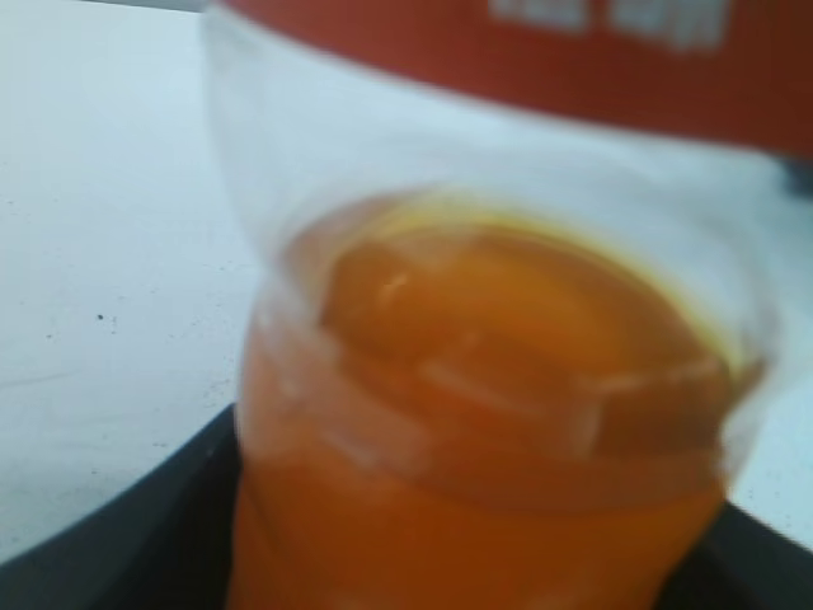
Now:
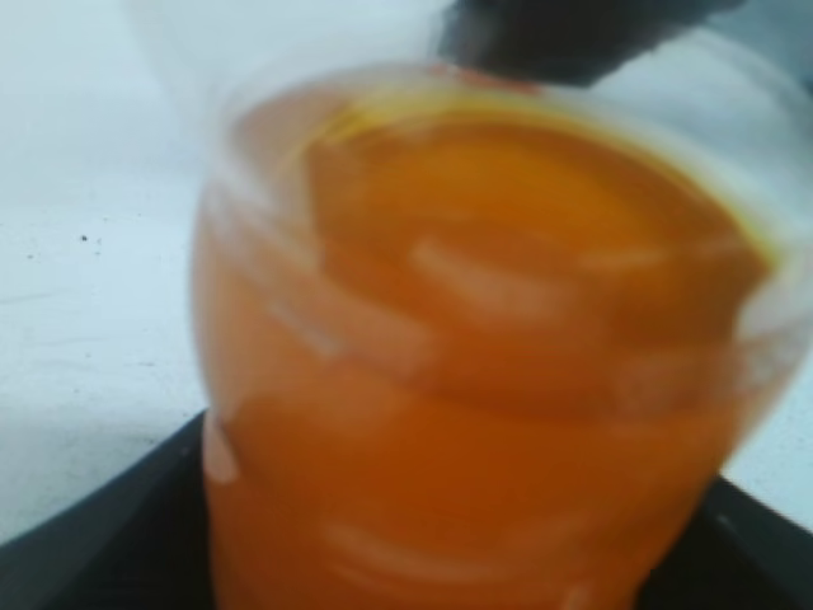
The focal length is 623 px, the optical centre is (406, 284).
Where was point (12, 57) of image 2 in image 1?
[30, 136]
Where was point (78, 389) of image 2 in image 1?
[94, 470]
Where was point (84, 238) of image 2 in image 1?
[100, 317]
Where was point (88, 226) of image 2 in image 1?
[103, 306]
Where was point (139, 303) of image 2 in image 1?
[152, 382]
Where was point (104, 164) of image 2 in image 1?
[120, 243]
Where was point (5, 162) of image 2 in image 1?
[25, 241]
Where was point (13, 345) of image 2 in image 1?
[33, 425]
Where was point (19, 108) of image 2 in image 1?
[38, 187]
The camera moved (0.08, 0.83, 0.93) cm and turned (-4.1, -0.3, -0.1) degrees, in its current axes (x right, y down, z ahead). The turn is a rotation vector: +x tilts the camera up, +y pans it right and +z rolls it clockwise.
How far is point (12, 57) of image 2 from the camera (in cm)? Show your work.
Same point in image 1: (30, 136)
Lens distortion: small
Without the rotation = (30, 136) rotated by (4.1, 0.3, 0.1) degrees = (27, 88)
Disparity in y = 88 - 57 = 31 px
Pixels from centre = 88 - 284 = -196 px
Depth = (focal length · move down - pixels from centre · move ahead) / disparity = (623 · 0.83 - (-196) · 0.93) / 31 = (517.09 - (-182.28)) / 31 = 699.37 / 31 = 22.6 cm
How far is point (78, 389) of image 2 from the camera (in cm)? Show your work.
Same point in image 1: (94, 470)
Lens distortion: small
Without the rotation = (94, 470) rotated by (4.1, 0.3, 0.1) degrees = (103, 421)
Disparity in y = 421 - 389 = 32 px
Pixels from centre = 421 - 284 = 137 px
Depth = (focal length · move down - pixels from centre · move ahead) / disparity = (623 · 0.83 - 137 · 0.93) / 32 = (517.09 - 127.41) / 32 = 389.68 / 32 = 12.2 cm
